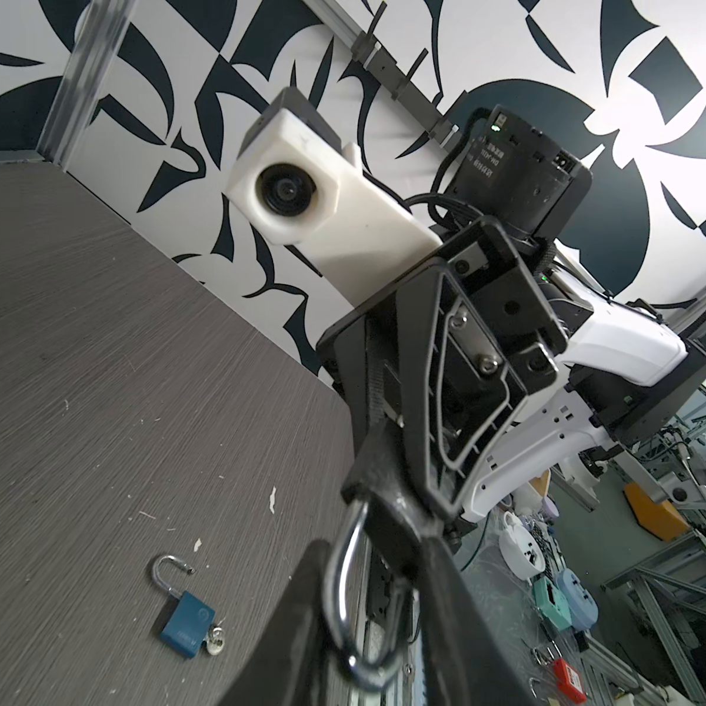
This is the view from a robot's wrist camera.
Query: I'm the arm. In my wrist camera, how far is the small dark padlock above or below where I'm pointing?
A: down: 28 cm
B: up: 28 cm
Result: A
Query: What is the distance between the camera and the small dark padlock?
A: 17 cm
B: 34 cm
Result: B
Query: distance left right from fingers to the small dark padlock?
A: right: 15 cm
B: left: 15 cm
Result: B
